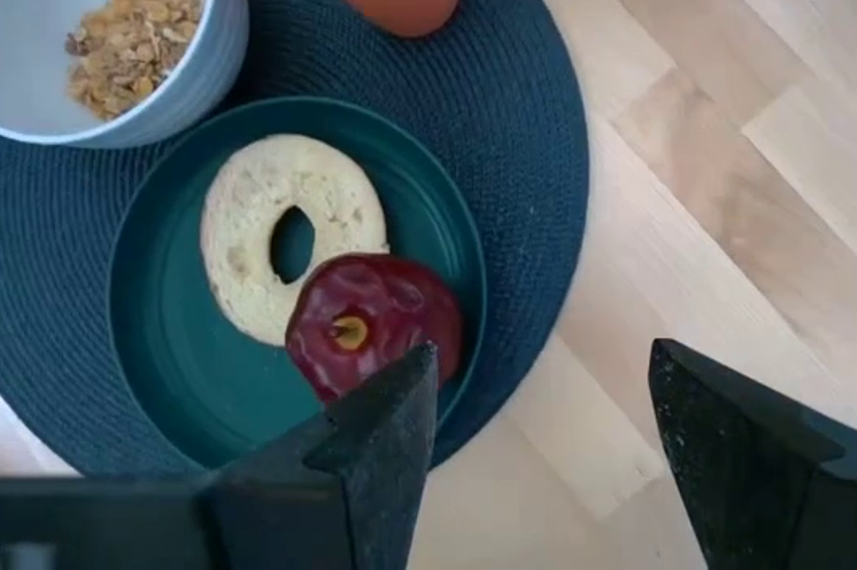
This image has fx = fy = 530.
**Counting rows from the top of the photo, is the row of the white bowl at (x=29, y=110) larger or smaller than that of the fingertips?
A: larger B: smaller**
B

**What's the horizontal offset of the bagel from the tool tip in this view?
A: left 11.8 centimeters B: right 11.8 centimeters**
A

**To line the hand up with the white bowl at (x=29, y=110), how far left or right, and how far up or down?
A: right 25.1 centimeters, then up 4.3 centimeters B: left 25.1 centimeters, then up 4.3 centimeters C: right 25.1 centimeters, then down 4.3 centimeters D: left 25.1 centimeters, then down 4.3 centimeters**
B

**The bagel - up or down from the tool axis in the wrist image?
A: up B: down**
A

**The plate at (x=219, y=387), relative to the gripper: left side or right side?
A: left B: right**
A

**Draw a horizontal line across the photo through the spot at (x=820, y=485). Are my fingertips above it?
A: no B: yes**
B

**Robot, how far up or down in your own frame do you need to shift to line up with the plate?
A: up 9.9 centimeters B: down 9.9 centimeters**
B

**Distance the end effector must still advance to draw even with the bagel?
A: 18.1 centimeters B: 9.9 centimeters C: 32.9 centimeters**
A

